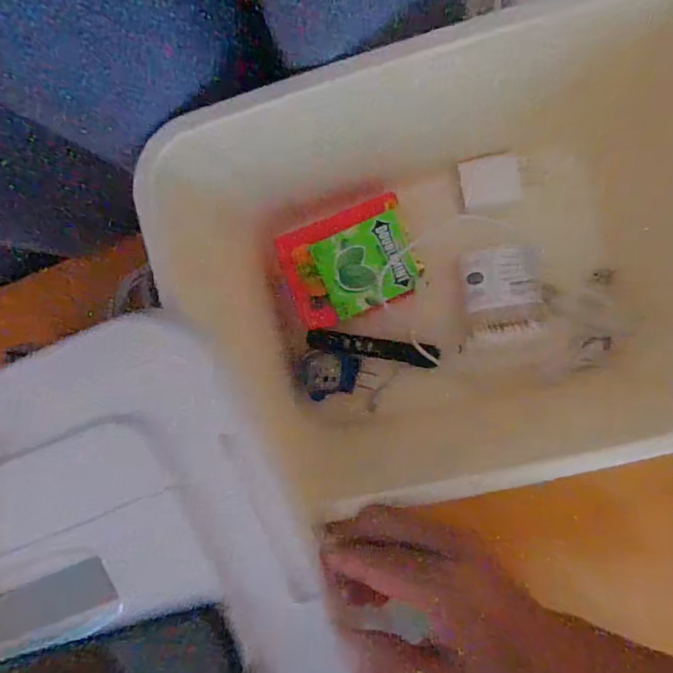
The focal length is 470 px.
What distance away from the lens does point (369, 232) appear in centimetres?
36.1

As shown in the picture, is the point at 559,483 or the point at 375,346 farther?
the point at 559,483

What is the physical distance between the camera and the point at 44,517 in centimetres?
25.3

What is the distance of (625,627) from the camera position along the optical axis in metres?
0.476

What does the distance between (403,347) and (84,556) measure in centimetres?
26.2

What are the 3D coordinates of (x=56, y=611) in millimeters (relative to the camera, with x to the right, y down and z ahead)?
(-149, 147, 260)

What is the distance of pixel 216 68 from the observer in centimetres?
27.7

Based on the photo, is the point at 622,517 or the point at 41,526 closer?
the point at 41,526

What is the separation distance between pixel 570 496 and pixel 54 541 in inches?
20.89

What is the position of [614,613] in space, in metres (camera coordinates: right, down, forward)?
(0.301, 0.296, 0.487)

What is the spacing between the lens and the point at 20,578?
25.9 centimetres

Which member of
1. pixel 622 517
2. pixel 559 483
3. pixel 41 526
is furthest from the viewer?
pixel 559 483

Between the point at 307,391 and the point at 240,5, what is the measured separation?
0.853ft

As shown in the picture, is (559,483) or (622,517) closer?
(622,517)

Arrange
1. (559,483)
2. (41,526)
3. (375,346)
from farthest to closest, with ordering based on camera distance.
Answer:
(559,483), (375,346), (41,526)

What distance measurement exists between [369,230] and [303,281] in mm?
64

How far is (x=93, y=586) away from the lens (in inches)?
10.05

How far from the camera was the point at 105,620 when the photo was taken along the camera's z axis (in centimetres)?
25.4

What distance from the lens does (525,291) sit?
35.4 cm

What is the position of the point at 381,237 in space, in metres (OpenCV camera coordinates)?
(0.036, -0.076, 0.359)

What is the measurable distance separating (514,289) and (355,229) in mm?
131

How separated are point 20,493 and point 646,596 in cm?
56.4

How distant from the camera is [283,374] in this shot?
37.2 cm
